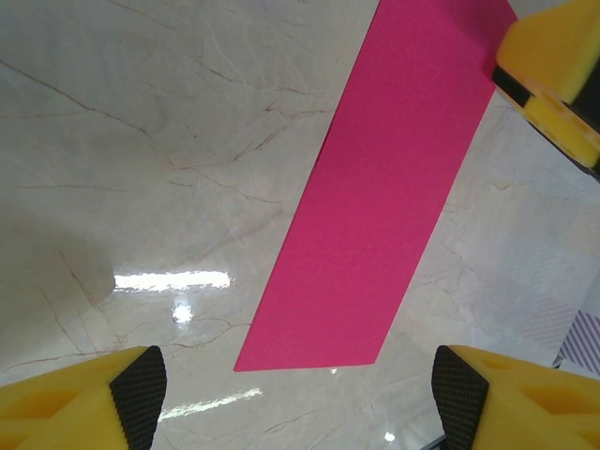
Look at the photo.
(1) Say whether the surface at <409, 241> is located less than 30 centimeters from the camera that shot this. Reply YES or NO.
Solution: YES
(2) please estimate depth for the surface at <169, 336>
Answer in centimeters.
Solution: 12.3 centimeters
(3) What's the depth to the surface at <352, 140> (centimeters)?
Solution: 14.3 centimeters
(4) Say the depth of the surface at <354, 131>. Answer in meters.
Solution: 0.142 meters
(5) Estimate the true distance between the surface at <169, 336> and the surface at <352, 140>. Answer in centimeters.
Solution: 9.7 centimeters
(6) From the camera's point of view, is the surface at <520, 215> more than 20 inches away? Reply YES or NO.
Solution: NO
